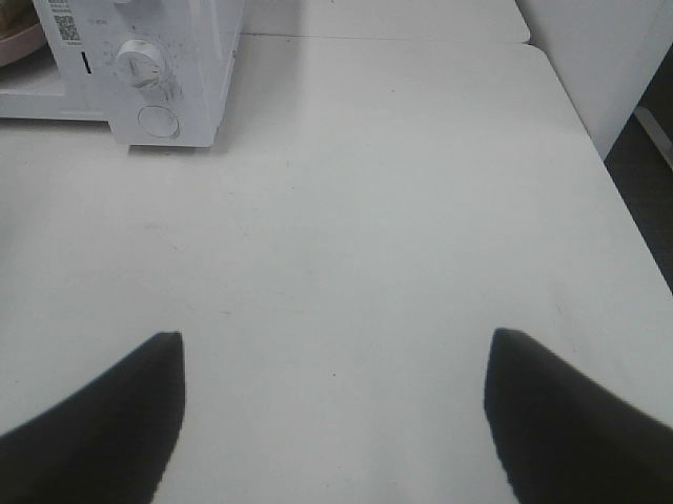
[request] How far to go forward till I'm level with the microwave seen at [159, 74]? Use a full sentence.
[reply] The gripper's remaining advance to be level with the microwave seen at [159, 74] is 351 millimeters.
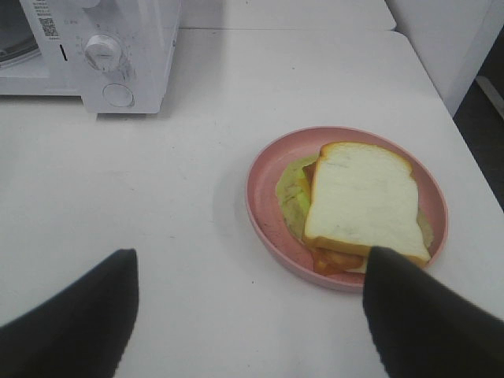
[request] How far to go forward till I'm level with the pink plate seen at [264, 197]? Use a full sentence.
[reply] The gripper's remaining advance to be level with the pink plate seen at [264, 197] is 295 millimeters.
